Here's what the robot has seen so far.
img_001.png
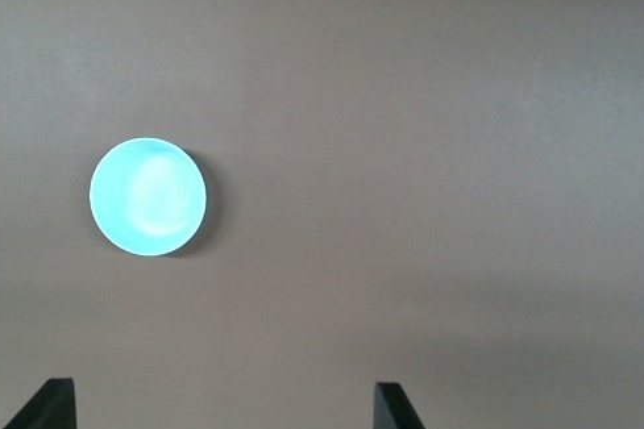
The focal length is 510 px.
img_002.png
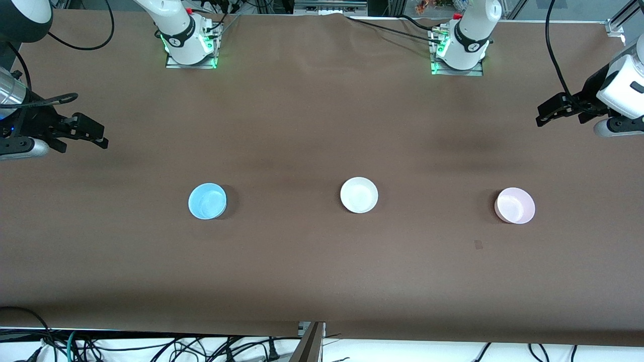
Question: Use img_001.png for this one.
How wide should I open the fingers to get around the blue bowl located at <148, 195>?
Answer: about 4.7 inches

